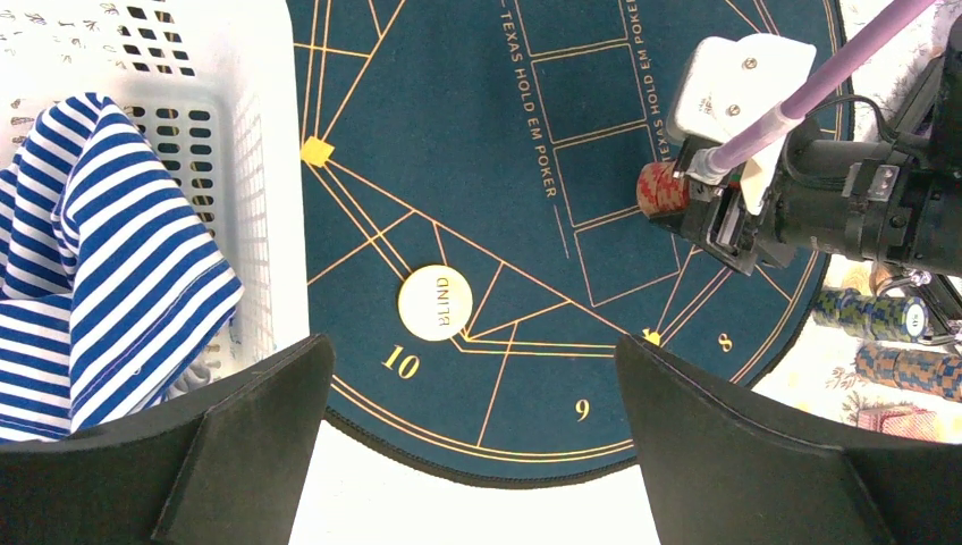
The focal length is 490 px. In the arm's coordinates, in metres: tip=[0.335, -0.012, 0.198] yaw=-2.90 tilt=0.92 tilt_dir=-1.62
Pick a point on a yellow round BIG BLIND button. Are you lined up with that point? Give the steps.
Yellow round BIG BLIND button: pixel (436, 301)
Where the gripper would land if lowered vertically: (382, 303)
Gap right in the image ≈ 0.035 m
Gap up in the image ≈ 0.002 m
Image right, in the arm's axes = (cos(yaw), sin(yaw)) = (cos(-2.90), sin(-2.90)) = (-0.971, -0.239)
Image up, in the arm's axes = (-sin(yaw), cos(yaw)) = (0.239, -0.971)
Move = gap right · image right + gap up · image up = 0.035 · (-0.971, -0.239) + 0.002 · (0.239, -0.971) = (-0.034, -0.010) m
New position = tip + move = (0.335, -0.012) + (-0.034, -0.010) = (0.301, -0.022) m
Length of the move = √((-0.034)² + (-0.010)²) = 0.035 m
Lined up (within 0.02 m)? 0.035 ≥ 0.02, so no
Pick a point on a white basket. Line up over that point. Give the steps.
White basket: pixel (188, 59)
Where the gripper would land if lowered vertically: (382, 303)
Gap right in the image ≈ -0.104 m
Gap up in the image ≈ 0.129 m
Image right, in the arm's axes = (cos(yaw), sin(yaw)) = (cos(-2.90), sin(-2.90)) = (-0.971, -0.239)
Image up, in the arm's axes = (-sin(yaw), cos(yaw)) = (0.239, -0.971)
Move = gap right · image right + gap up · image up = -0.104 · (-0.971, -0.239) + 0.129 · (0.239, -0.971) = (0.132, -0.100) m
New position = tip + move = (0.335, -0.012) + (0.132, -0.100) = (0.467, -0.112) m
Length of the move = √(0.132² + (-0.100)²) = 0.166 m
Already lined up (within 0.02 m)? 0.166 ≥ 0.02, so no
